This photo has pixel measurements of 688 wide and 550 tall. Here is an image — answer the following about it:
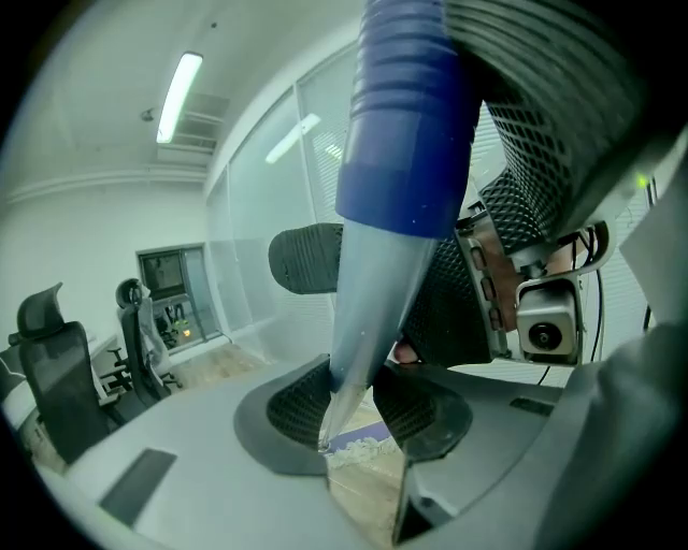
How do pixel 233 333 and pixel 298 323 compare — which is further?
pixel 233 333

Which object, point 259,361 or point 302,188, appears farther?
point 259,361

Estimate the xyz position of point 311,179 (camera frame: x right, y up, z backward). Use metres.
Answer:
(-0.214, 0.536, -0.822)

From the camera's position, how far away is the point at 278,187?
0.98m

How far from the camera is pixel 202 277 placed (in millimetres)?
2448

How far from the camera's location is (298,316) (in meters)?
1.11

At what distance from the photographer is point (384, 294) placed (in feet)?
0.23

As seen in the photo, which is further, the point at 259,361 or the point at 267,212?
the point at 259,361

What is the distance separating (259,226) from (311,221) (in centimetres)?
60.8

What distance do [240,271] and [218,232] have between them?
84.3 cm

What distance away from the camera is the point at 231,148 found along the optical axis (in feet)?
4.42

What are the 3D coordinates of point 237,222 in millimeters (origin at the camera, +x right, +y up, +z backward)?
(-1147, 537, -1426)

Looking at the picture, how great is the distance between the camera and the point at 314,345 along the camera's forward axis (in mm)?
1080

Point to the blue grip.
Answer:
(409, 117)

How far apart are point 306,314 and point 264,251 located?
0.61 m

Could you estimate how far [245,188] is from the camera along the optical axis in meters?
1.25

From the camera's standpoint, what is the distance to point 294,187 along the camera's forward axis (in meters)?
0.90

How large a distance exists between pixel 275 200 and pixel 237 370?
1.95m
